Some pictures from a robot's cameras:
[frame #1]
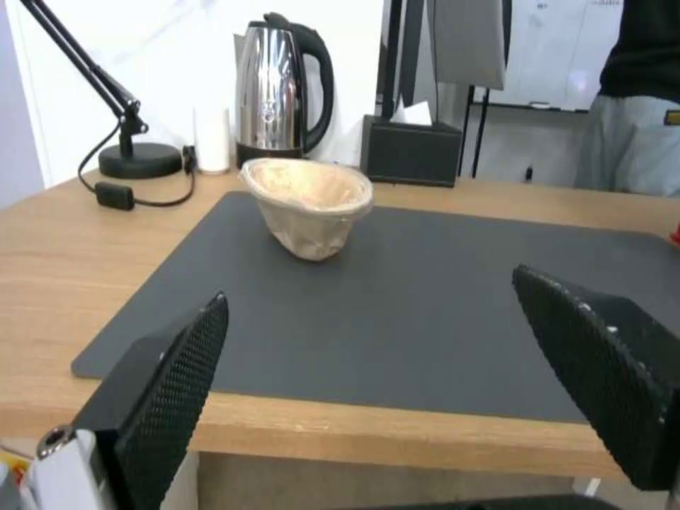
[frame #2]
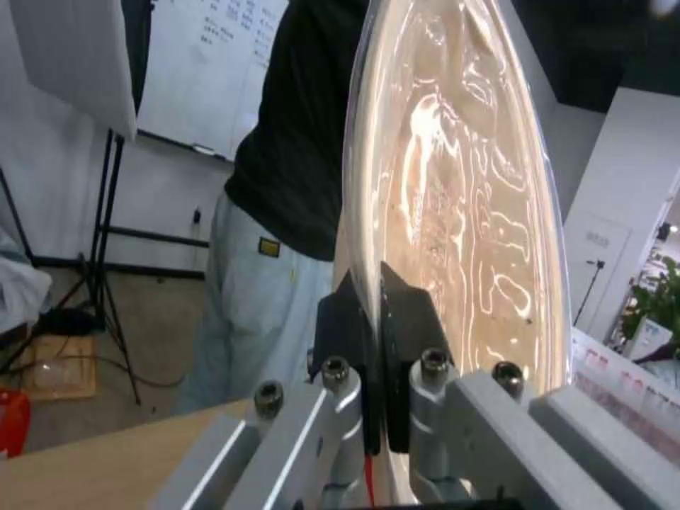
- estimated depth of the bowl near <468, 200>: 20.1 centimetres
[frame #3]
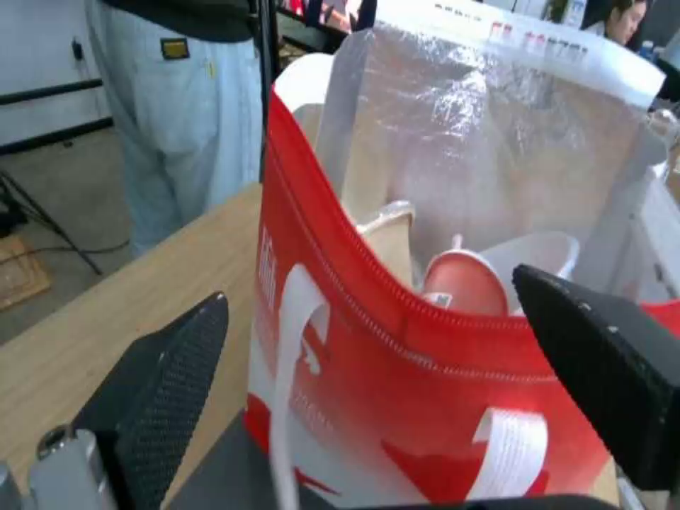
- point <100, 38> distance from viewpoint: 71.9 centimetres
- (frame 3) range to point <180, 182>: 84.3 centimetres
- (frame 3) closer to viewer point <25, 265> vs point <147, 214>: point <147, 214>
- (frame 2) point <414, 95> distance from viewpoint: 18.1 centimetres
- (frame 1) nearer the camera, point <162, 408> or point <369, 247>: point <162, 408>
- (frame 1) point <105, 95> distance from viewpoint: 60.4 centimetres
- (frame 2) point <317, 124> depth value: 78.8 centimetres
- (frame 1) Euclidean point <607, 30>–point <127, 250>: 313.1 centimetres
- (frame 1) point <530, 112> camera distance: 275.1 centimetres
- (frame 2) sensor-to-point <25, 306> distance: 129.0 centimetres
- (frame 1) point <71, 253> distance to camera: 36.8 centimetres
